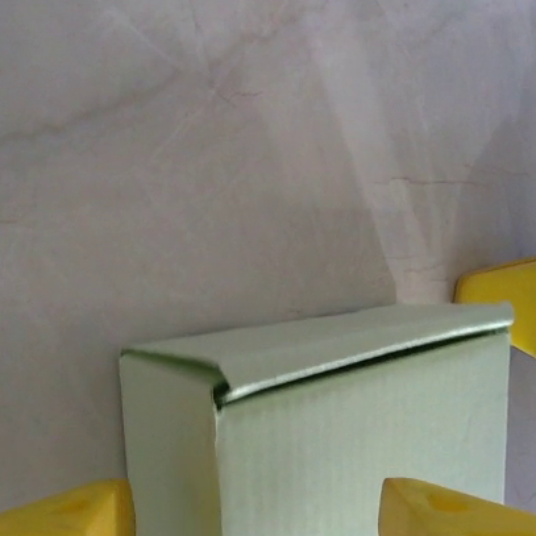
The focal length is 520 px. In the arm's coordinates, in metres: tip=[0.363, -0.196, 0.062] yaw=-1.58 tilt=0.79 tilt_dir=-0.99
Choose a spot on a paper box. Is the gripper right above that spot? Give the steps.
Paper box: pixel (266, 433)
Where the gripper would land: (248, 503)
Offset right in the picture: about 0.004 m
Offset up in the picture: about 0.012 m
Picture right, in the arm's axes = (cos(yaw), sin(yaw)) = (cos(-1.58), sin(-1.58)) = (-0.009, -1.000)
Picture up, in the arm's axes = (-sin(yaw), cos(yaw)) = (1.000, -0.009)
Move = offset right * picture right + offset up * picture up = 0.004 * (-0.009, -1.000) + 0.012 * (1.000, -0.009) = (0.012, -0.004) m
New position = tip + move = (0.363, -0.196) + (0.012, -0.004) = (0.375, -0.200) m
Distance to move = sqrt(0.012^2 + (-0.004)^2) = 0.013 m
Lined up (within 0.02 m)? 0.013 < 0.02, so yes
